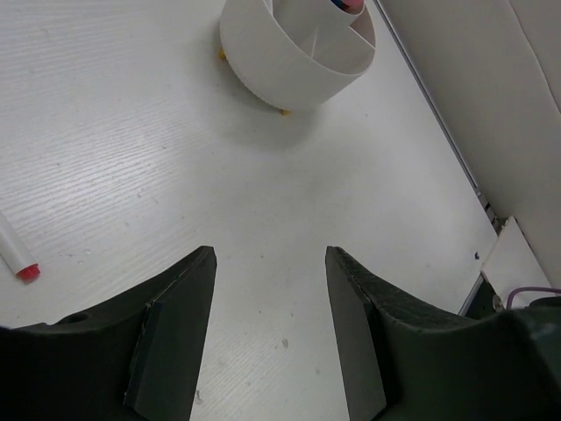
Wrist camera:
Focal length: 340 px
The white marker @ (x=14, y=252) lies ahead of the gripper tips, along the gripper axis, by 1.5 inches.
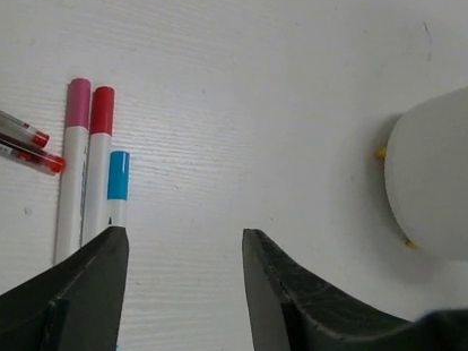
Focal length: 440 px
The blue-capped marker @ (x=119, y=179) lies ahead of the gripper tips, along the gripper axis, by 3.7 inches.
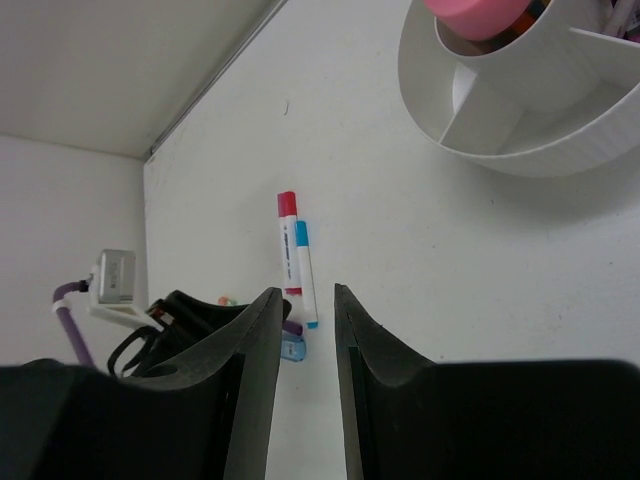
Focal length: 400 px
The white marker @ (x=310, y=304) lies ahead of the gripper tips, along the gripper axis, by 5.9 inches.
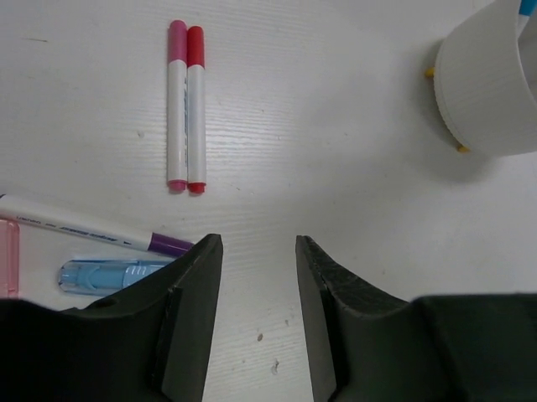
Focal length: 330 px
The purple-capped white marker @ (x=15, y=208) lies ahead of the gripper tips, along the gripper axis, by 1.5 inches.
